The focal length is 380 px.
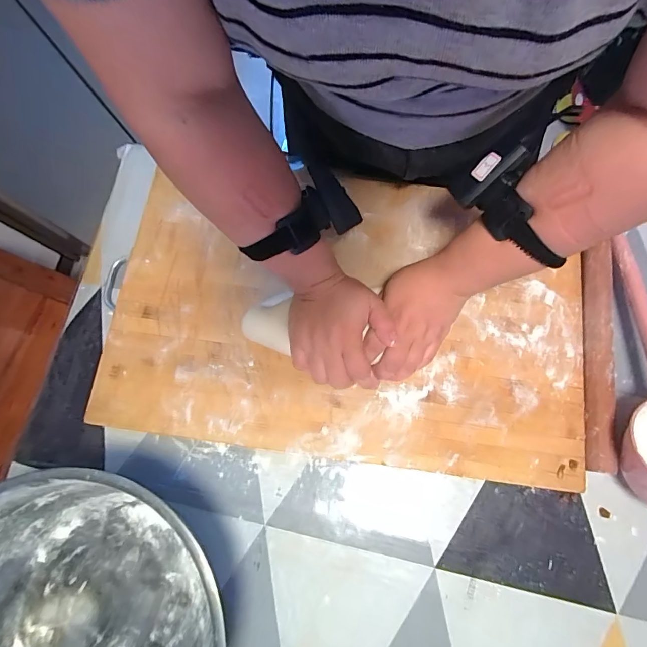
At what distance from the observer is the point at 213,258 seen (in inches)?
19.62

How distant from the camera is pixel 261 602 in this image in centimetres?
41.1

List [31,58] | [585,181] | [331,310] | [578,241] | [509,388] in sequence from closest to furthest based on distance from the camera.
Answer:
[585,181] < [578,241] < [331,310] < [509,388] < [31,58]

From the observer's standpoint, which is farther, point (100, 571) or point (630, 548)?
point (100, 571)

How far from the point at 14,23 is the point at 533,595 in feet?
4.58

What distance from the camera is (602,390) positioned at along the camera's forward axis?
1.290ft

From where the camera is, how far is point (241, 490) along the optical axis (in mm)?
436

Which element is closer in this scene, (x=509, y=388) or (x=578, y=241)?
(x=578, y=241)

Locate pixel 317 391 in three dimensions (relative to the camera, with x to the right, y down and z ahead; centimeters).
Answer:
(-0.4, 7.9, 43.9)

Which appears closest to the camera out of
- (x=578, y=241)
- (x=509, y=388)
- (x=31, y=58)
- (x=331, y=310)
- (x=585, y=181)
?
(x=585, y=181)

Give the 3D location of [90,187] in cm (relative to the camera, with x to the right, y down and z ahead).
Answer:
(-61.4, -36.1, 106.8)

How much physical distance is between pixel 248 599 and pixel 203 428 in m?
0.19

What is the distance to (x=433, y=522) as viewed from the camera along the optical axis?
0.41 m

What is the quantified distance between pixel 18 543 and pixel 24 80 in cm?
98.7

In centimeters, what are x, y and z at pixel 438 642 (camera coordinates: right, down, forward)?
(11.9, 32.7, 38.2)

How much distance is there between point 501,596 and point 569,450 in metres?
0.17

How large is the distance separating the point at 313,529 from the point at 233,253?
33.8 cm

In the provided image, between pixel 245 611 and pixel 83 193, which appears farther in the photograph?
pixel 83 193

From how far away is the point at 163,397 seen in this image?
1.492 feet

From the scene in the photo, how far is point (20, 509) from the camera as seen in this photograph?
16.10 inches

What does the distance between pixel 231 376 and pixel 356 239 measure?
8.91 inches

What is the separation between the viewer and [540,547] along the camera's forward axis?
0.39 metres

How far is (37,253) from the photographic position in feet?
4.20
